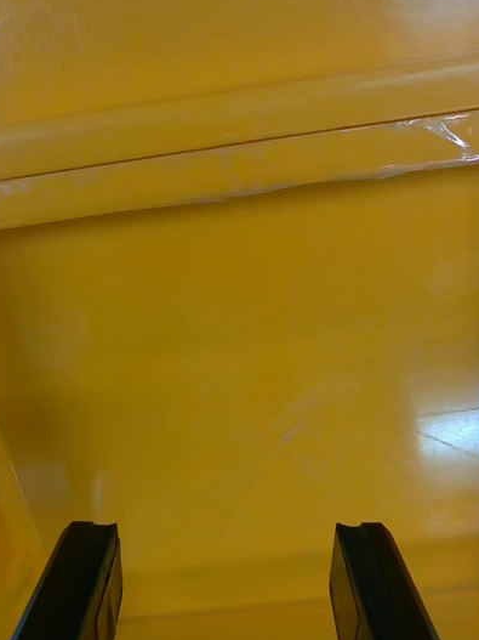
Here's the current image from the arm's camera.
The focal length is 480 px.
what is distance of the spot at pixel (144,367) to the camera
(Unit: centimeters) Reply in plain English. The distance between the lens and the spot at pixel (144,367) is 24.8 cm.
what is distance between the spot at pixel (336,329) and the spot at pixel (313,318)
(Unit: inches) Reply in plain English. The straight-line distance between the spot at pixel (336,329) and the spot at pixel (313,318) is 0.5 in.
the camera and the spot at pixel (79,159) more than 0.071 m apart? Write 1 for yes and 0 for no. 1
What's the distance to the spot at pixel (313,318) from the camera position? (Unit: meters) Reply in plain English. The camera sees the spot at pixel (313,318) at a depth of 0.240 m.
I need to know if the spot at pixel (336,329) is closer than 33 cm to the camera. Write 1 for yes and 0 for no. 1
